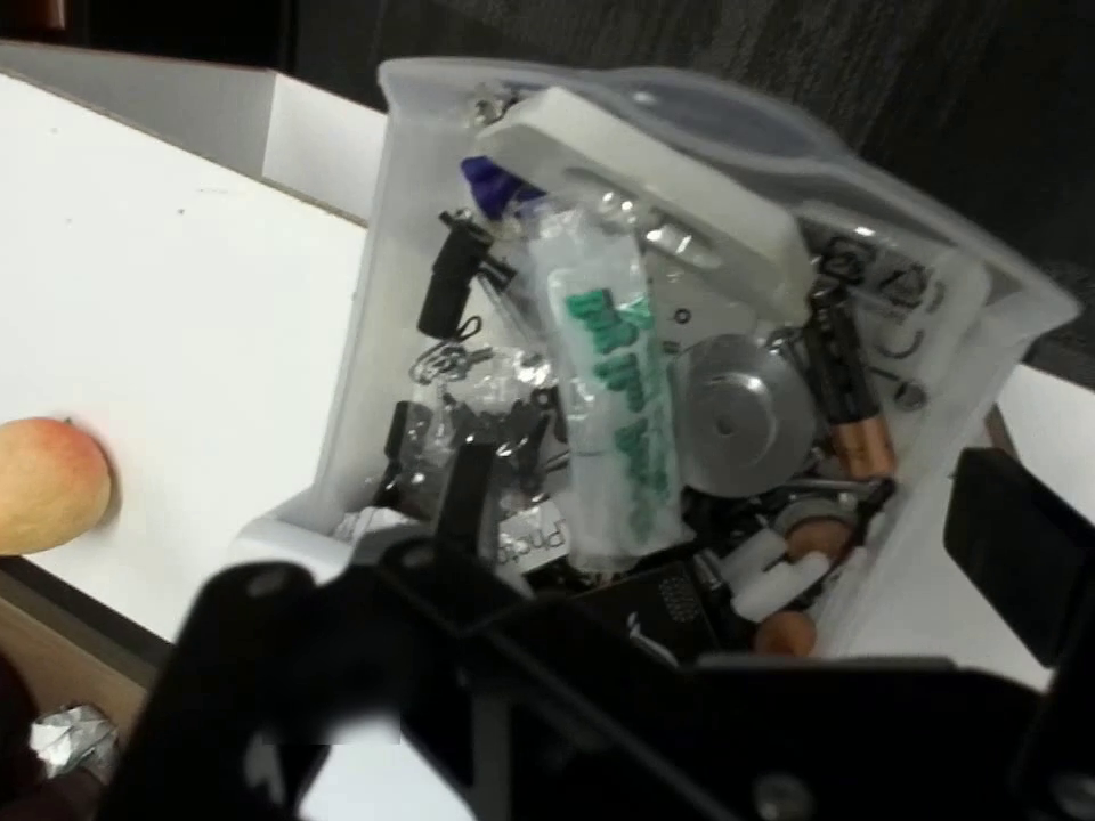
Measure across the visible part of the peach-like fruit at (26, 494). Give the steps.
Actual size: about 7.2 cm
Opposite edges: (23, 420), (29, 554)
Size in pixels = sqrt((29 - 23)^2 + (554 - 420)^2) = 134 px
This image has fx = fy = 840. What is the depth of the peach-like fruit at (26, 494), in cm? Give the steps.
Distance = focal length * actual size / size in pixels = 840 * 7.2 / 134 = 45.1 cm
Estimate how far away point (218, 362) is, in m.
0.434
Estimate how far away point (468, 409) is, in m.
0.252
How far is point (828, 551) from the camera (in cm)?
22.8
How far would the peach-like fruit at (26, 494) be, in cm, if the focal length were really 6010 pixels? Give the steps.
Distance = focal length * actual size / size in pixels = 6010 * 7.2 / 134 = 322.9 cm
